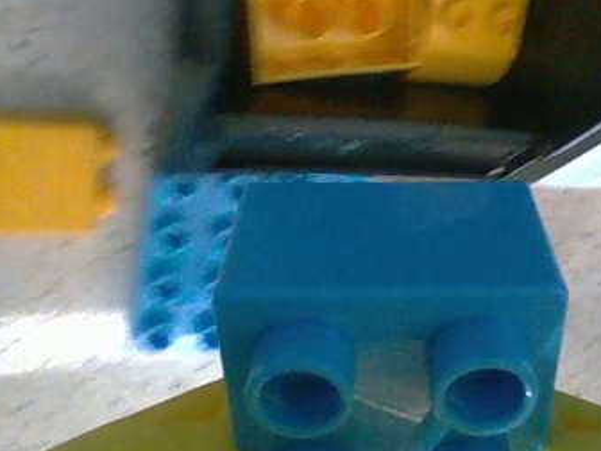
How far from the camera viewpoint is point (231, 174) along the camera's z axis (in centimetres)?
19.7

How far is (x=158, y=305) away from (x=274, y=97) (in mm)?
71

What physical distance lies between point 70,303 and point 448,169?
0.124 metres

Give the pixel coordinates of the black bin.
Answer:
(347, 149)

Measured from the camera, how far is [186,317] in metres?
0.216

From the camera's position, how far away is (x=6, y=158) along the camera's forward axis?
0.623 ft

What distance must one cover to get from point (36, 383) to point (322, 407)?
191 mm

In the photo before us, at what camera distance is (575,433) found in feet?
0.242

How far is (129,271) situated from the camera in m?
0.229

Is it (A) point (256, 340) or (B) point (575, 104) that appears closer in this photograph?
(A) point (256, 340)

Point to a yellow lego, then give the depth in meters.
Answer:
(25, 172), 0.193 meters

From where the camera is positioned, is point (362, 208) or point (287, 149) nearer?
point (362, 208)

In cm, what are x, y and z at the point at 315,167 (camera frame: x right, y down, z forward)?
(0.5, -1.7, 19.7)

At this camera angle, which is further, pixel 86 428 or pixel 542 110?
pixel 86 428

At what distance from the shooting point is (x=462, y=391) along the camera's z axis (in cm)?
6.7

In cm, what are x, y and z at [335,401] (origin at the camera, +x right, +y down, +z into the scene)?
(0.3, 1.7, 6.7)

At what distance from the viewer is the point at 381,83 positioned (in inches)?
8.13

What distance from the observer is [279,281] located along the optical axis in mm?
65

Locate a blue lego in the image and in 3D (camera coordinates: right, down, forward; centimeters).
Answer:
(385,357), at (0.8, 1.2, 6.6)

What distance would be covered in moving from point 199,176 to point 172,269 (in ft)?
0.101
